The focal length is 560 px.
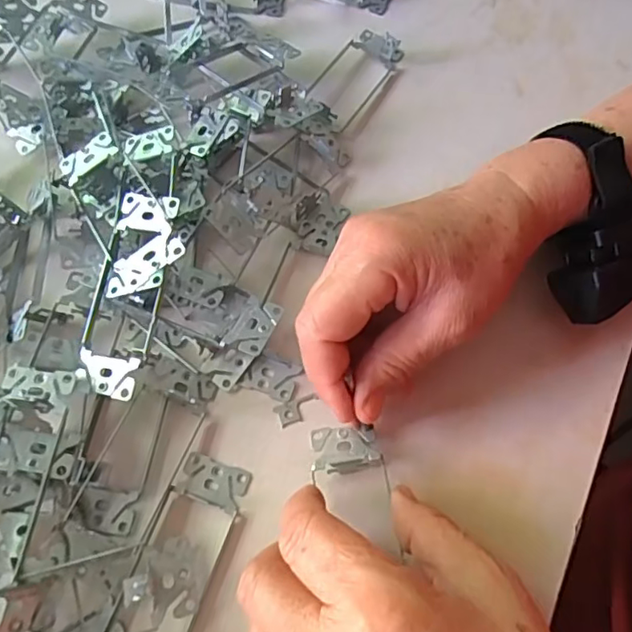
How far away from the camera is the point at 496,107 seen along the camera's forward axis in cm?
36.4

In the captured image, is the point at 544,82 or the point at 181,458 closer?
the point at 181,458

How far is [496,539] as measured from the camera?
279 mm

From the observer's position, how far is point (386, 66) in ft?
1.234

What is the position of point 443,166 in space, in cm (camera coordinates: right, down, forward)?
(8.2, -9.6, 35.0)

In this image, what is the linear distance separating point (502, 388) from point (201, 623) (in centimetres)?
18.6

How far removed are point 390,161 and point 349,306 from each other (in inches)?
5.89

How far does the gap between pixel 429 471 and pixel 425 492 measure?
11 mm

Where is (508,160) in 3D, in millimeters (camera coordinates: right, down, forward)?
(99, -80, 278)

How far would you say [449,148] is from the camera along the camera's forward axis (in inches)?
13.92

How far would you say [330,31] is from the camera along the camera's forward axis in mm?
397

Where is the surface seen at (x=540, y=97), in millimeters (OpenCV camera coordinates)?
(154, -150, 366)

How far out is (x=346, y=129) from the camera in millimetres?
360

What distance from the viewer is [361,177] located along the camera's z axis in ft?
1.145

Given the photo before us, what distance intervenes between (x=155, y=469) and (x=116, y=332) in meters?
0.078

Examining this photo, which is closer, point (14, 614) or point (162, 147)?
point (14, 614)

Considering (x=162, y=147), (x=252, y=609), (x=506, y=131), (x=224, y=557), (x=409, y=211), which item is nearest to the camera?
(x=252, y=609)

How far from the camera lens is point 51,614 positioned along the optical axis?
0.272 metres

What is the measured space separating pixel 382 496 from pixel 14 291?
0.235 meters

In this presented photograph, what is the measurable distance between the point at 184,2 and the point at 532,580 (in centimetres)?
42.9

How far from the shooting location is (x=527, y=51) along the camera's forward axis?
379 mm

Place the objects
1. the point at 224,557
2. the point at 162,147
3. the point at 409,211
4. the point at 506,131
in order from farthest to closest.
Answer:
the point at 506,131
the point at 162,147
the point at 224,557
the point at 409,211
